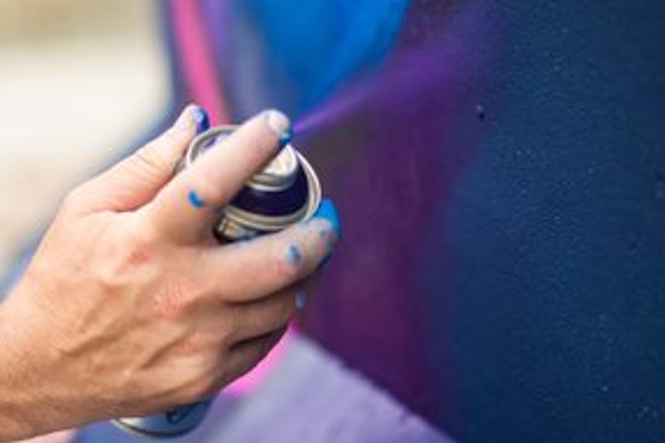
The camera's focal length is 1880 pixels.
<question>What distance separates the aerosol spray can at <241, 222> from the camera?
1) 60 cm
2) 100 cm</question>
<answer>2</answer>
<question>narrower than 10 cm, the aerosol spray can at <241, 222>?
1) Yes
2) No</question>
<answer>1</answer>
